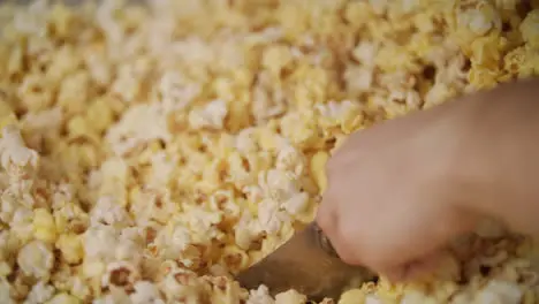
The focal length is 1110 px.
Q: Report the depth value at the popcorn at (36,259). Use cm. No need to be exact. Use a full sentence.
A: Relative to the camera, the popcorn at (36,259) sits at a depth of 56 cm.
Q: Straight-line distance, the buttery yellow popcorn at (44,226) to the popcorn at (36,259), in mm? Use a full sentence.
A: Measured point to point, the buttery yellow popcorn at (44,226) and the popcorn at (36,259) are 20 mm apart.
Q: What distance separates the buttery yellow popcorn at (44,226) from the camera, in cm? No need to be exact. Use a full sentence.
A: In camera coordinates, the buttery yellow popcorn at (44,226) has a depth of 58 cm.
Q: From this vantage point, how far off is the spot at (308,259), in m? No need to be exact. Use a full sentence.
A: The spot at (308,259) has a depth from the camera of 0.55 m.
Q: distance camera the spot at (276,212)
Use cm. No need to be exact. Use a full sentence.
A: The distance from the camera to the spot at (276,212) is 58 cm.
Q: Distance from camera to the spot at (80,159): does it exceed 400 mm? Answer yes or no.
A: yes
